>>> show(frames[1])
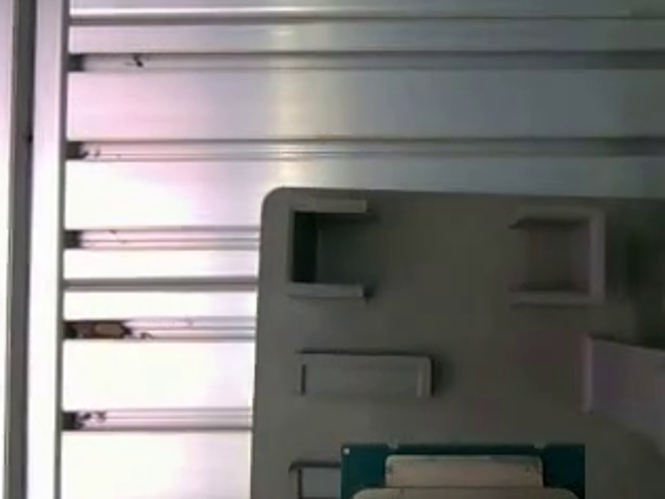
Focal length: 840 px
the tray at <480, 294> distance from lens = 36 cm
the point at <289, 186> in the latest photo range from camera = 37 cm
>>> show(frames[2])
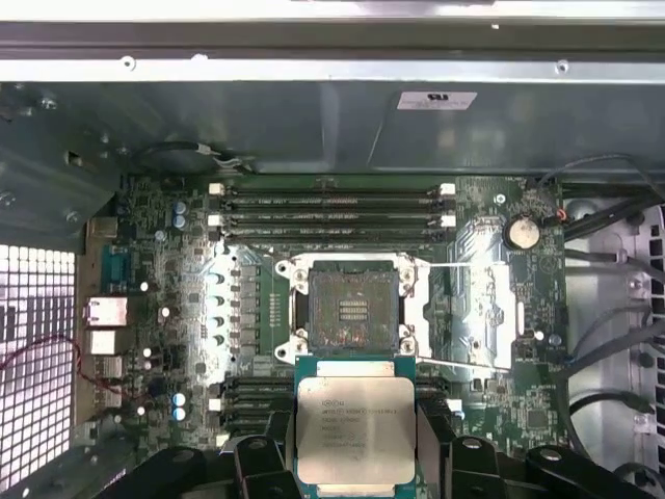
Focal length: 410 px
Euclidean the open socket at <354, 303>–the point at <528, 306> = 12 cm
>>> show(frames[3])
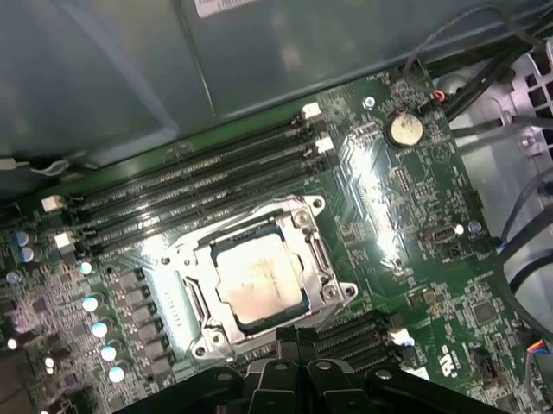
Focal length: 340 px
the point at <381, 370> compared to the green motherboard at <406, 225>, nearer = the point at <381, 370>
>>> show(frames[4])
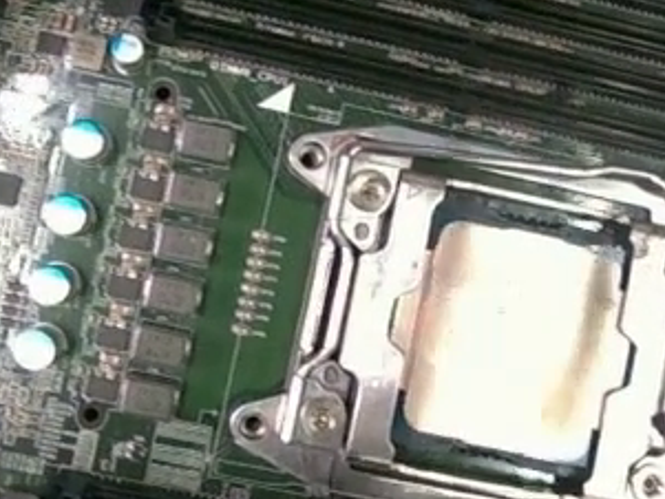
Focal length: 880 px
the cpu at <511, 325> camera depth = 18 cm
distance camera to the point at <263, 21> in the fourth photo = 18 cm
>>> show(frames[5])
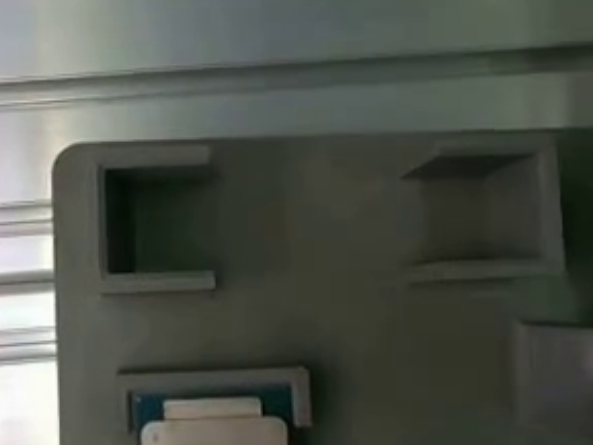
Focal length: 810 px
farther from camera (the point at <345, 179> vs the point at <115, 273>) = the point at <345, 179>
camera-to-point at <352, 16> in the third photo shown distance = 14 cm
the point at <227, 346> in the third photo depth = 20 cm
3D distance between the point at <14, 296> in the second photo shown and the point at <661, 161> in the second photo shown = 36 cm
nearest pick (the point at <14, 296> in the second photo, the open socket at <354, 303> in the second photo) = the point at <14, 296> in the second photo
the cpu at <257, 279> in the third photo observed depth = 19 cm
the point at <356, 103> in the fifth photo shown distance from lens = 27 cm
